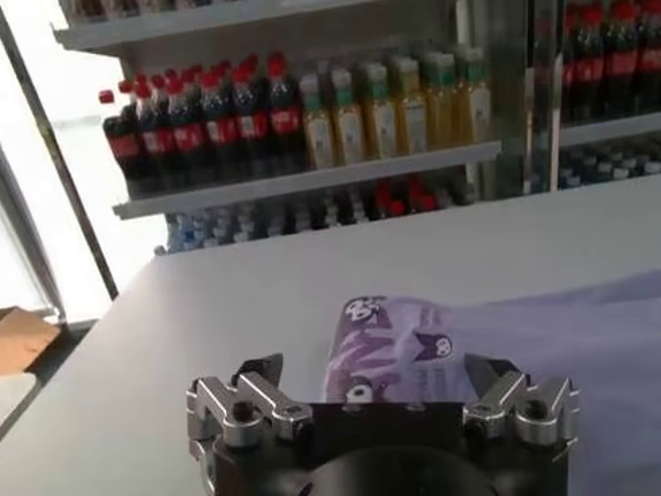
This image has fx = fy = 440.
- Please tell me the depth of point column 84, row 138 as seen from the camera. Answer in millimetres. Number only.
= 1562
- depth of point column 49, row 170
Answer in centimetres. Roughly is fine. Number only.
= 165
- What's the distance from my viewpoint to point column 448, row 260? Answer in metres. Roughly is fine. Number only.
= 0.41
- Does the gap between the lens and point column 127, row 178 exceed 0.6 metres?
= Yes
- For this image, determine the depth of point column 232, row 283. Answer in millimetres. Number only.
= 440
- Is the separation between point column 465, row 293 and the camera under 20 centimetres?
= No
